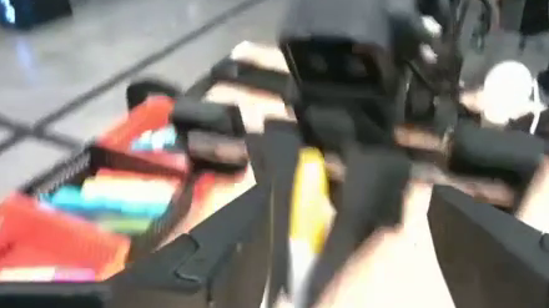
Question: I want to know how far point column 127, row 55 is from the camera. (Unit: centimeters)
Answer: About 292.5 cm.

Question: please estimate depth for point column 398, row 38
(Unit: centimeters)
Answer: About 16.0 cm.

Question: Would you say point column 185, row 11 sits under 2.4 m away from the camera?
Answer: No.

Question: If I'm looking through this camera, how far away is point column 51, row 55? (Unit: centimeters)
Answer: About 289.2 cm.

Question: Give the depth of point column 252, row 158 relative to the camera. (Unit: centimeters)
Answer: About 20.4 cm.

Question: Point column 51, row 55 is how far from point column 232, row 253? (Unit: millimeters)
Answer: About 3274 mm.

